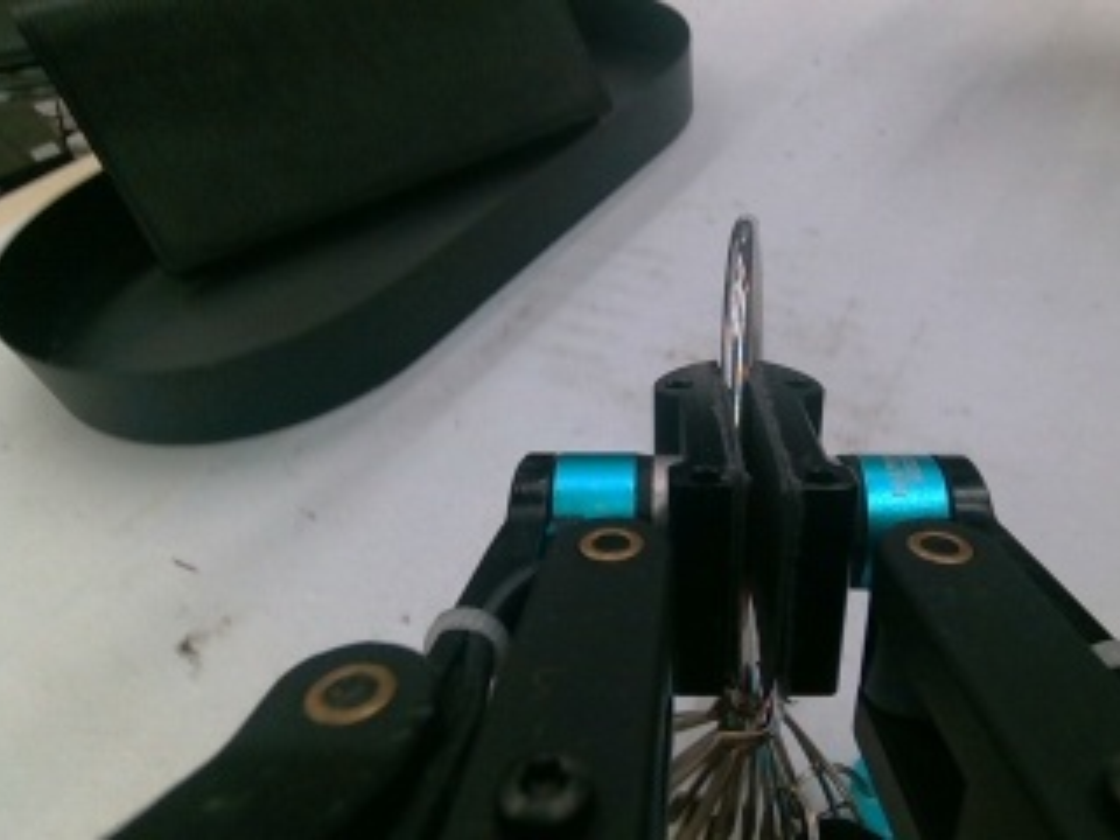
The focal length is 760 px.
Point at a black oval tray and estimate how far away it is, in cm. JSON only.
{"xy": [239, 372], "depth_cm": 20.8}
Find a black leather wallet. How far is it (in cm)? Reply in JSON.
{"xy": [271, 110], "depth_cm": 27.6}
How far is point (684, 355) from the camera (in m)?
0.235
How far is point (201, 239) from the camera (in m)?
0.271
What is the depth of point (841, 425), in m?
0.211
